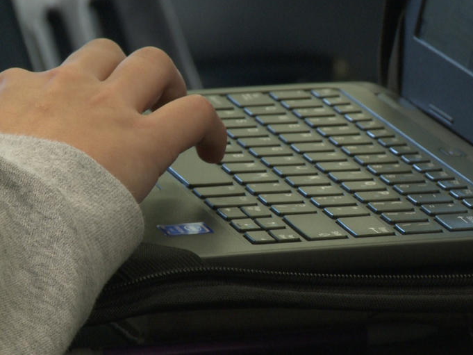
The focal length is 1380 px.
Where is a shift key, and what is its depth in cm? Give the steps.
Location: (315, 227)
Edge pixels: (283, 219), (346, 235)
Size in the image = √((346 − 283)² + (235 − 219)²) = 65 px
Physical size ≈ 2.2 cm
Distance from the camera = focal length × physical size ÷ size in the image = 1380 × 2.2 ÷ 65 = 46.7 cm
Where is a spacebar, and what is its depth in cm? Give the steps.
Location: (198, 171)
Edge pixels: (171, 164), (231, 181)
Size in the image = √((231 − 171)² + (181 − 164)²) = 62 px
Physical size ≈ 2.4 cm
Distance from the camera = focal length × physical size ÷ size in the image = 1380 × 2.4 ÷ 62 = 53.4 cm
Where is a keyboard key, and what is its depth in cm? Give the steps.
Location: (365, 226)
Edge pixels: (337, 222), (393, 231)
Size in the image = √((393 − 337)² + (231 − 222)²) = 57 px
Physical size ≈ 1.9 cm
Distance from the camera = focal length × physical size ÷ size in the image = 1380 × 1.9 ÷ 57 = 46.0 cm
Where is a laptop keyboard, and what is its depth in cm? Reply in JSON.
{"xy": [330, 174], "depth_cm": 52.5}
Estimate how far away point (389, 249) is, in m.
0.462
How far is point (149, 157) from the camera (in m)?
0.470
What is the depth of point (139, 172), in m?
0.463
